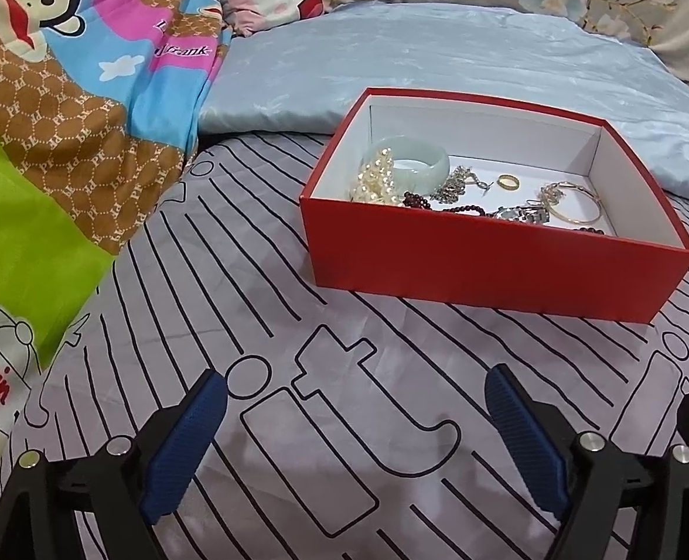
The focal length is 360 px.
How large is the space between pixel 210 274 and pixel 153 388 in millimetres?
87

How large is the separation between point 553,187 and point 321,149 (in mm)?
222

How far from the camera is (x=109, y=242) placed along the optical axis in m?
0.33

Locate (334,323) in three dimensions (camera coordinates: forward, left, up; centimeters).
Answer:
(20.2, 0.6, -2.4)

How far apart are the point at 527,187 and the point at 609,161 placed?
0.09 m

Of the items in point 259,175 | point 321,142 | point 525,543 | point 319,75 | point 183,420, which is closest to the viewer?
point 183,420

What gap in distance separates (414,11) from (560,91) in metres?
0.60

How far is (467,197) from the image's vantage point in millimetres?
273

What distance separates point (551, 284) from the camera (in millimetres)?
174

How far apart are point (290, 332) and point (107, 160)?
0.31m

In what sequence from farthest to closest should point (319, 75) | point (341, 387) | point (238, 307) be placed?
point (319, 75)
point (238, 307)
point (341, 387)

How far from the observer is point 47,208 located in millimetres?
249

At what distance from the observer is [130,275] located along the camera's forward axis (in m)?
0.23

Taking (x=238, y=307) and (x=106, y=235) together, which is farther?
(x=106, y=235)

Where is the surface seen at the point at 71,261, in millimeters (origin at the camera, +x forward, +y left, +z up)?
(264, 254, 15)

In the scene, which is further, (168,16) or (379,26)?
(379,26)

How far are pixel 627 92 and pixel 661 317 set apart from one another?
48.7cm

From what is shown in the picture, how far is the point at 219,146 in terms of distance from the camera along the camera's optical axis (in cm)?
36.3

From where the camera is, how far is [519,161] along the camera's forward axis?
0.985ft

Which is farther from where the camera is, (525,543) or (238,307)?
(238,307)

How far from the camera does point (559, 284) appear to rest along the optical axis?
0.17 meters

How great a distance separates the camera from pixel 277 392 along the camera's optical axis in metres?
0.17

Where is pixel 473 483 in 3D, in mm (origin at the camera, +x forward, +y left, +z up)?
(137, -57, -93)
